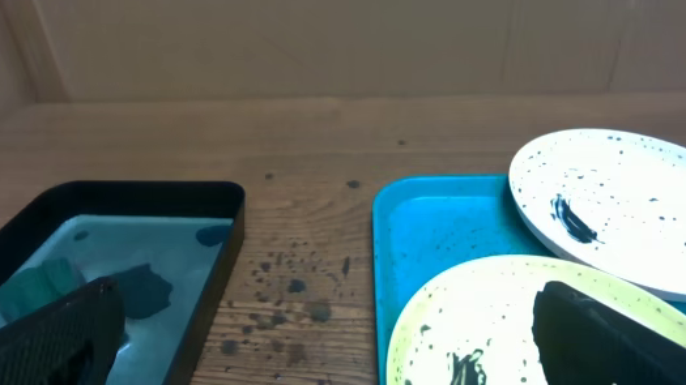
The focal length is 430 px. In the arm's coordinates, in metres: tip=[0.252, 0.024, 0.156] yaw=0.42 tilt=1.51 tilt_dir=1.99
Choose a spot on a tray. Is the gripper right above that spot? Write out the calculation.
Tray: at (446, 219)
Where the gripper would land: below the picture
Gap right in the picture: about 0.096 m
Gap up in the picture: about 0.221 m
Picture right, in the arm's axes = (cos(yaw), sin(yaw)) = (cos(0.42), sin(0.42)) = (0.913, 0.408)
Picture up, in the arm's axes = (-sin(yaw), cos(yaw)) = (-0.408, 0.913)
Move = gap right * picture right + gap up * picture up = 0.096 * (0.913, 0.408) + 0.221 * (-0.408, 0.913) = (-0.003, 0.241) m
New position = tip + move = (0.252, 0.024) + (-0.003, 0.241) = (0.249, 0.265) m
Length of the move = sqrt((-0.003)^2 + 0.241^2) = 0.241 m
Lined up (within 0.02 m)? 0.241 >= 0.02, so no
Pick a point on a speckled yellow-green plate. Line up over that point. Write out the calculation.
Speckled yellow-green plate: at (465, 319)
Where the gripper would land: below the picture
Gap right in the picture: about 0.083 m
Gap up in the picture: about 0.118 m
Picture right, in the arm's axes = (cos(yaw), sin(yaw)) = (cos(0.42), sin(0.42)) = (0.913, 0.408)
Picture up, in the arm's axes = (-sin(yaw), cos(yaw)) = (-0.408, 0.913)
Move = gap right * picture right + gap up * picture up = 0.083 * (0.913, 0.408) + 0.118 * (-0.408, 0.913) = (0.028, 0.142) m
New position = tip + move = (0.252, 0.024) + (0.028, 0.142) = (0.280, 0.166) m
Length of the move = sqrt(0.028^2 + 0.142^2) = 0.145 m
Lined up before moving (within 0.02 m)? 0.145 >= 0.02, so no
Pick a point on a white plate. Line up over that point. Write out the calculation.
White plate: at (655, 196)
Where the gripper would land: below the picture
Gap right in the picture: about 0.270 m
Gap up in the picture: about 0.221 m
Picture right, in the arm's axes = (cos(yaw), sin(yaw)) = (cos(0.42), sin(0.42)) = (0.913, 0.408)
Picture up, in the arm's axes = (-sin(yaw), cos(yaw)) = (-0.408, 0.913)
Move = gap right * picture right + gap up * picture up = 0.270 * (0.913, 0.408) + 0.221 * (-0.408, 0.913) = (0.156, 0.312) m
New position = tip + move = (0.252, 0.024) + (0.156, 0.312) = (0.408, 0.336) m
Length of the move = sqrt(0.156^2 + 0.312^2) = 0.349 m
Lined up before moving (within 0.02 m)? 0.349 >= 0.02, so no
